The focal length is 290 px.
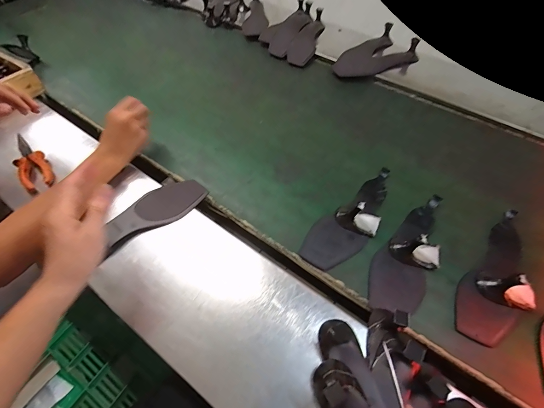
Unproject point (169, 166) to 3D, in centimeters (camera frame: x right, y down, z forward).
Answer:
(-21.7, -7.9, 60.7)

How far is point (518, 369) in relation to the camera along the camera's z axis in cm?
39.2

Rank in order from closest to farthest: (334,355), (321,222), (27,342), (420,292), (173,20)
(27,342) → (334,355) → (420,292) → (321,222) → (173,20)

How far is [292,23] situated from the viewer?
0.912m

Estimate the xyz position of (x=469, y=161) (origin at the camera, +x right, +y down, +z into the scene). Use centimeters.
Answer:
(41.7, -9.0, 61.0)

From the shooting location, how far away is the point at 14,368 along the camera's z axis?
0.291 meters

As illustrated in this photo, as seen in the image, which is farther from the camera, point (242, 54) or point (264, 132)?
point (242, 54)

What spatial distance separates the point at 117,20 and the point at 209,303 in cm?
110.6

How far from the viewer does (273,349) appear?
0.391 meters

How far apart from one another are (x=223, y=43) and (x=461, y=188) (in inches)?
31.23

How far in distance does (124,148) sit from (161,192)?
4.12 inches

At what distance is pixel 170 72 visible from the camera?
0.820 meters

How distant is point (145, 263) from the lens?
462mm

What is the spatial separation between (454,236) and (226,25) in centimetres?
91.1

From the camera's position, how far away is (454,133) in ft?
2.165

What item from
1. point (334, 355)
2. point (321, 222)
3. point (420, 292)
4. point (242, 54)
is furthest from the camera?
point (242, 54)

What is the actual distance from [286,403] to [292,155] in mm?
439

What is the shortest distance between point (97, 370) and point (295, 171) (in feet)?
1.846

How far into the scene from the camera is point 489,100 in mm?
712

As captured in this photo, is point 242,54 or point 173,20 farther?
point 173,20

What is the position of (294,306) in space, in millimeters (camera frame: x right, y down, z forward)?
(34, 150, 425)

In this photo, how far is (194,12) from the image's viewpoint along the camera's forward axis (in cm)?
102.2

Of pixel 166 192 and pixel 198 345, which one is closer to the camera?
pixel 198 345
